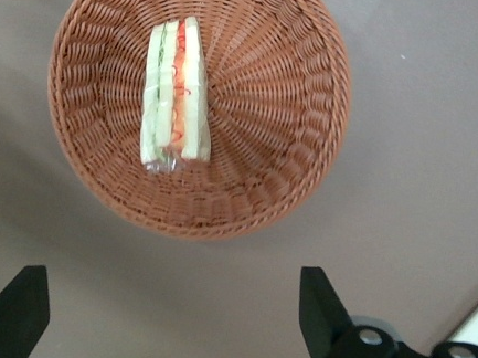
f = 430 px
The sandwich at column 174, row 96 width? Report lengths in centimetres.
5.6 centimetres.
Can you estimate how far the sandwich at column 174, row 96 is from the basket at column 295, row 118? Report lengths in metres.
0.143 metres.
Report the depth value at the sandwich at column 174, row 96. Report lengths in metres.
0.373 metres.
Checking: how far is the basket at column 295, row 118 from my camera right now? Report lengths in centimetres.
45.0 centimetres.
